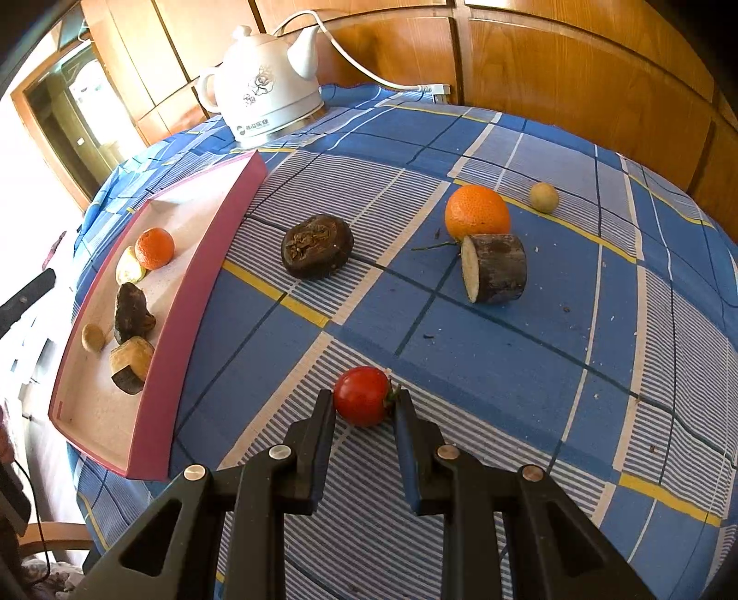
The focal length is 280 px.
- How much distance separates the camera from the white electric kettle at pixel (x=268, y=88)? No need to be exact.
- Measured from the camera, the white electric kettle at pixel (x=268, y=88) is 256 mm away.
- Please report the distance between the lens and the pink-rimmed white tray at pixel (x=194, y=296). No need to be exact.
- Measured from the camera, the pink-rimmed white tray at pixel (x=194, y=296) is 161 mm away.
- which one closer to camera, the cut dark chunk at pixel (x=496, y=268) or pixel (x=481, y=308)?
- Of the cut dark chunk at pixel (x=496, y=268) and pixel (x=481, y=308), the one in front from the camera's view is the cut dark chunk at pixel (x=496, y=268).
- Looking at this photo, is the red cherry tomato at pixel (x=362, y=395) farther from the camera than the small tan fruit at pixel (x=544, y=196)?
- no
- Give me the range from the camera to pixel (x=360, y=237). No need to be exact.
- In camera coordinates, pixel (x=360, y=237) has a depth of 184 mm.
